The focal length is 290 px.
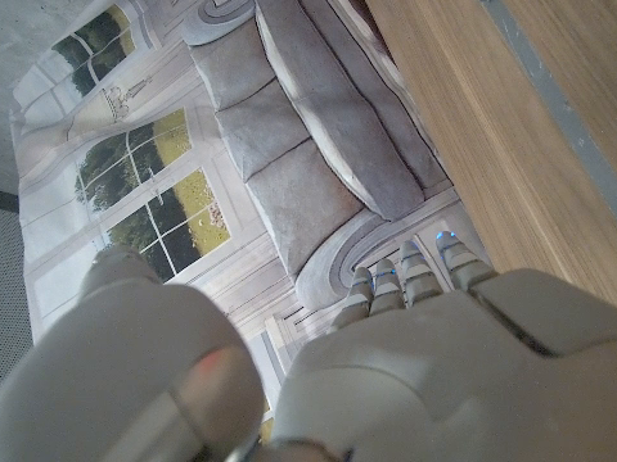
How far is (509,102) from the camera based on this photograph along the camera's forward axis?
237 mm

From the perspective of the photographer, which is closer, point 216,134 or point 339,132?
point 339,132

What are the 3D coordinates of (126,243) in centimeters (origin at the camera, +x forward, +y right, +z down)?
(61.4, -35.7, 2.3)

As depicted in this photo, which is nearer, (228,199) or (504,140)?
(504,140)

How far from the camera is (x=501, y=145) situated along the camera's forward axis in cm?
27.3

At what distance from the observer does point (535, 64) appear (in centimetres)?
19.4

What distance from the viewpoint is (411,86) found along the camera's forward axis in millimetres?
479

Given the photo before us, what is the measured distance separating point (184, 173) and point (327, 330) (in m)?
0.401

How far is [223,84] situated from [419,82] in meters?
0.447

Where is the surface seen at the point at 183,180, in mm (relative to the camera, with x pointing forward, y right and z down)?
(604, -244, -92)

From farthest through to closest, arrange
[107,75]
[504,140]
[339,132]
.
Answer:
[107,75]
[339,132]
[504,140]

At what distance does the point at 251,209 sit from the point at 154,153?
0.838ft

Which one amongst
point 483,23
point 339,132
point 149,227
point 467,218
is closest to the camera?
point 483,23

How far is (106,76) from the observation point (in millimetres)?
788

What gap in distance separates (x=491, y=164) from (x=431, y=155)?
18.9 centimetres

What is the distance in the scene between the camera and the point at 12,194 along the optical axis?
4.914 feet

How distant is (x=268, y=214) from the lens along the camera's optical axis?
0.538m

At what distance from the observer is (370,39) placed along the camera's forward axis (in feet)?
1.906

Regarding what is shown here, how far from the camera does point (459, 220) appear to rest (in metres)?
0.447

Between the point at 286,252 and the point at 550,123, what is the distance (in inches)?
15.59

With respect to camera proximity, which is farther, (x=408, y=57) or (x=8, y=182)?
(x=8, y=182)

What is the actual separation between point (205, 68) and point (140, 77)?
18.0 centimetres

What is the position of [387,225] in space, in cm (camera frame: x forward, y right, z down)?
(46.6, 13.3, -0.9)
